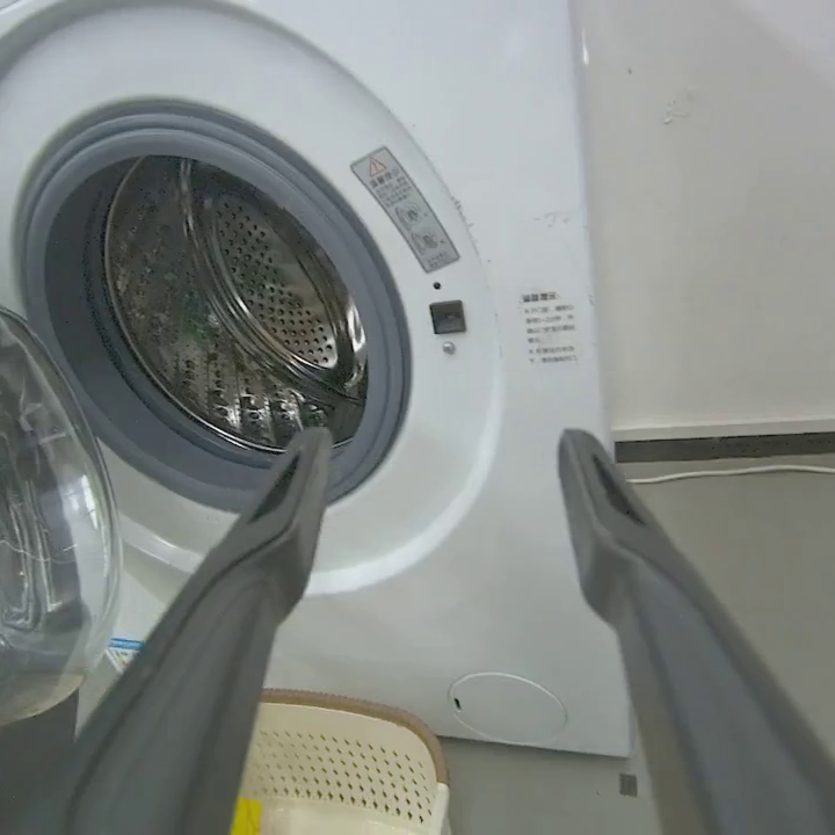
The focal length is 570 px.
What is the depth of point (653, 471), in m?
0.93
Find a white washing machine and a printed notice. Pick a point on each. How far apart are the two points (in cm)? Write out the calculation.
White washing machine: pixel (341, 253), depth ≈ 37.1 cm
Printed notice: pixel (547, 311), depth ≈ 33.9 cm
Difference across the image ≈ 13.5 cm
Depth difference = 37.1 - 33.9 = 3.2 cm
Straight-line distance = sqrt(difference across the image^2 + depth difference^2) = sqrt(13.5^2 + 3.2^2) = 13.9 cm
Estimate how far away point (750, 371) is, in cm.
84.7
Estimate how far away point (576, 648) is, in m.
0.48
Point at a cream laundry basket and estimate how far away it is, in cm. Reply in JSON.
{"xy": [346, 767], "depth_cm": 54.9}
